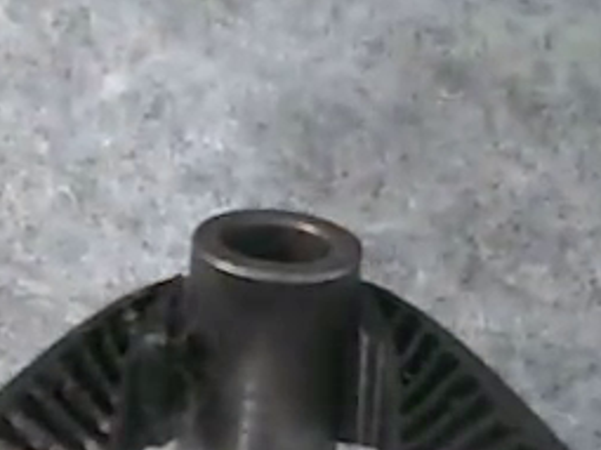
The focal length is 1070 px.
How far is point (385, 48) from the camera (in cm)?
14.3
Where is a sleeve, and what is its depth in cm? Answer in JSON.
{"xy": [272, 380], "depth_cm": 11.4}
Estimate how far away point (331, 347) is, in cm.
11.6
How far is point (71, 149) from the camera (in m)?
0.146
